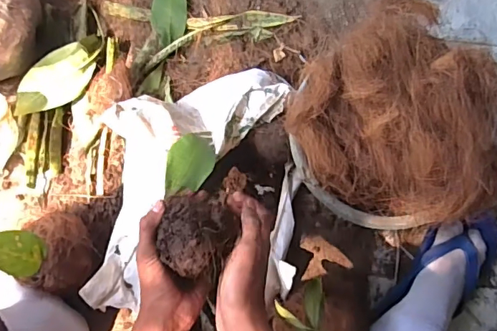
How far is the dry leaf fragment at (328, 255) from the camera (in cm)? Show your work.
Endpoints: (306, 267), (353, 267)
Physical size ≈ 7.4 cm
Size in the image = 353 − 306 = 47 px
Focal length ≈ 460 px
Distance = focal length × physical size / size in the image = 460 × 7.4 / 47 = 72.4 cm
